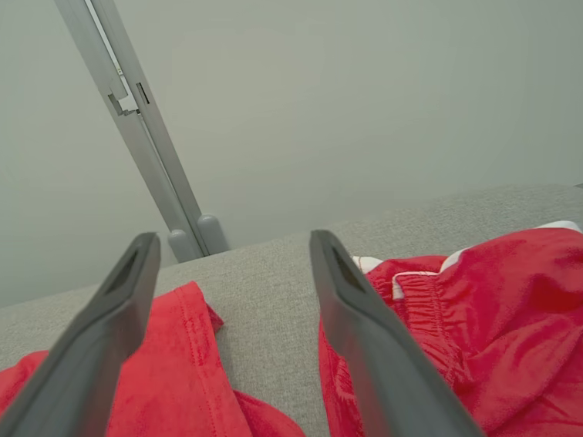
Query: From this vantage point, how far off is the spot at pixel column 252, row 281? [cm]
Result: 32.9 centimetres
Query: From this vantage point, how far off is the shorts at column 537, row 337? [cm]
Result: 20.3 centimetres
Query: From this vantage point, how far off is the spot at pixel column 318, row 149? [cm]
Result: 65.4 centimetres
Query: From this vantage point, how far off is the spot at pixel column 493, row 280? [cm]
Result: 22.5 centimetres
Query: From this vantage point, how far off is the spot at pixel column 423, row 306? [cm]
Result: 21.8 centimetres
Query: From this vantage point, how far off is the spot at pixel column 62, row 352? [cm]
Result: 6.3 centimetres
